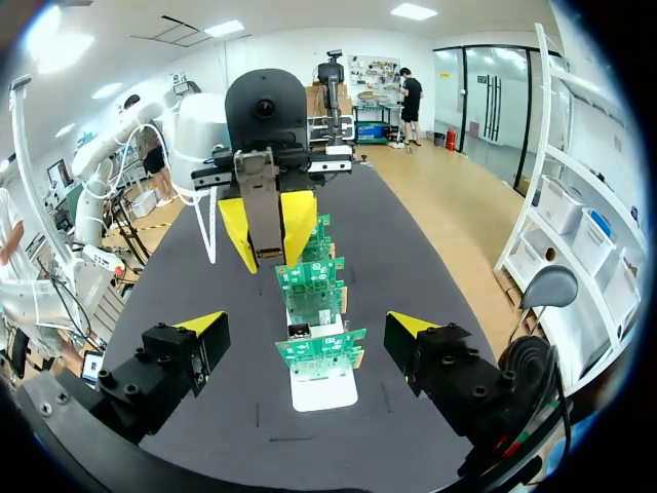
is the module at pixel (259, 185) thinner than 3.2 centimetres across Yep
